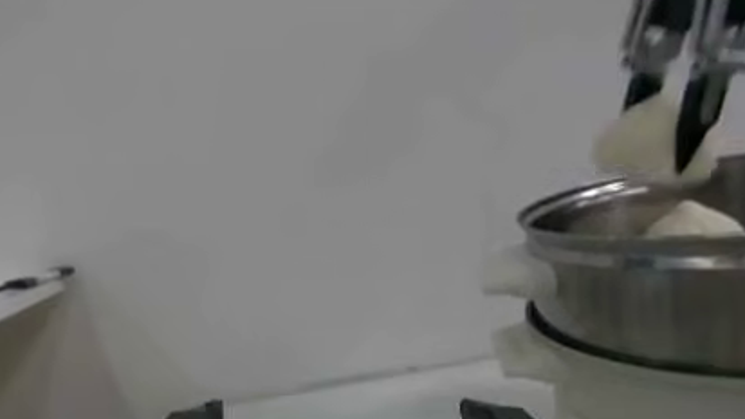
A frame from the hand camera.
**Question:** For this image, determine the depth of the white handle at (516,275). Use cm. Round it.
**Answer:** Depth: 39 centimetres.

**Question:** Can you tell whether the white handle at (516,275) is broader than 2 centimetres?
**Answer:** yes

